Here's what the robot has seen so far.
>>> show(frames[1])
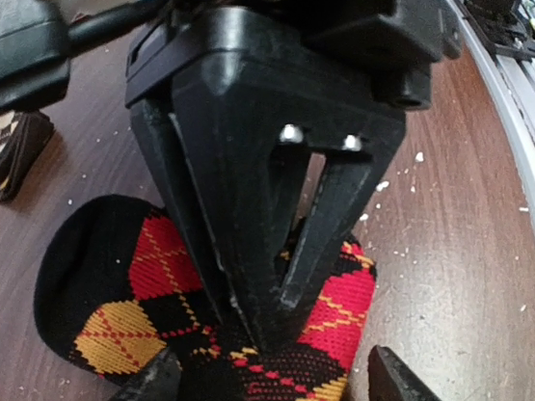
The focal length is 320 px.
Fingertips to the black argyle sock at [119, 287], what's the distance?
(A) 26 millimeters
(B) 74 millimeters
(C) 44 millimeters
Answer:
B
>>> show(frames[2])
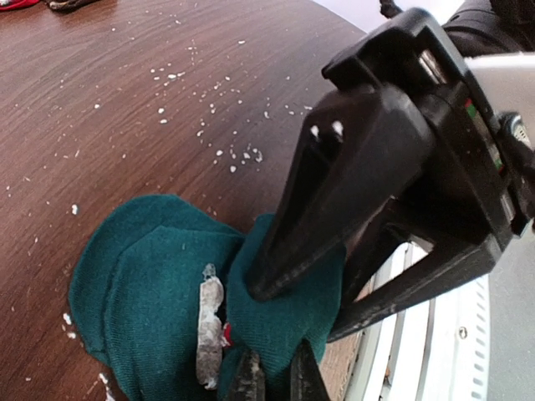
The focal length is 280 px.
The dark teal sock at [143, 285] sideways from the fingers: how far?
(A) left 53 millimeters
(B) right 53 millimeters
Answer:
A
